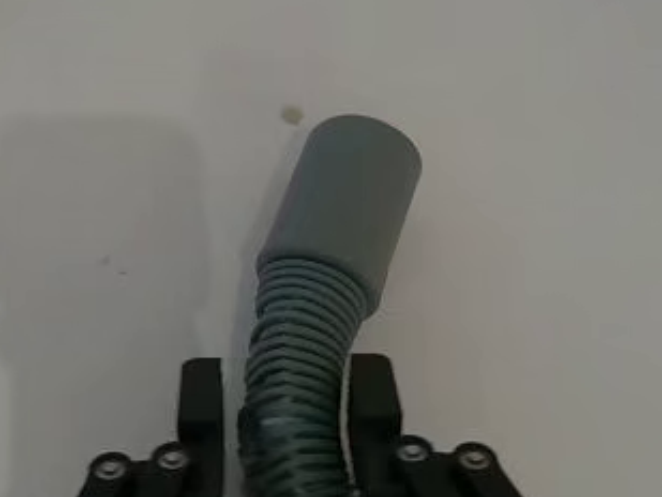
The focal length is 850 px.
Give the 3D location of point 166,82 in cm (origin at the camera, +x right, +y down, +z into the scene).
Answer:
(-4.0, -4.0, 20.3)

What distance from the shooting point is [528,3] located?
24.2cm

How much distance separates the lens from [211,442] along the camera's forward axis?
15.1cm

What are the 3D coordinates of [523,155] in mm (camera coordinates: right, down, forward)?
(47, -23, 215)

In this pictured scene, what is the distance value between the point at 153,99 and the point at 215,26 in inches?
1.15

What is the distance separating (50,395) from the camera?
0.161 m

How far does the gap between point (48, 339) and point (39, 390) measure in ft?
0.036

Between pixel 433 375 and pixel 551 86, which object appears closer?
pixel 433 375

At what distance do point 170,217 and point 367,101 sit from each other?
61 millimetres

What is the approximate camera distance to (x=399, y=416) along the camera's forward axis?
157 millimetres

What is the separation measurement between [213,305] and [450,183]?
6.7 centimetres

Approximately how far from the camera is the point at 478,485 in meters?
0.147

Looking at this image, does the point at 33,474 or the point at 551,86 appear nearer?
the point at 33,474

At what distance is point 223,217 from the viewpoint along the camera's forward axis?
18.8cm

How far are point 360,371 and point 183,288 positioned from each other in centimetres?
4.2

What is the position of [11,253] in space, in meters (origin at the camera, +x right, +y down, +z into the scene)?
(-0.068, 0.001, 0.173)

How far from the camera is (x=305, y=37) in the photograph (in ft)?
0.723

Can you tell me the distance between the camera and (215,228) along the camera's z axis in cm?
18.6

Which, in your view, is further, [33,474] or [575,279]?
[575,279]

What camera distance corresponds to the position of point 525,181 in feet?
0.692

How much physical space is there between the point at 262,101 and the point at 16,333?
0.268 feet
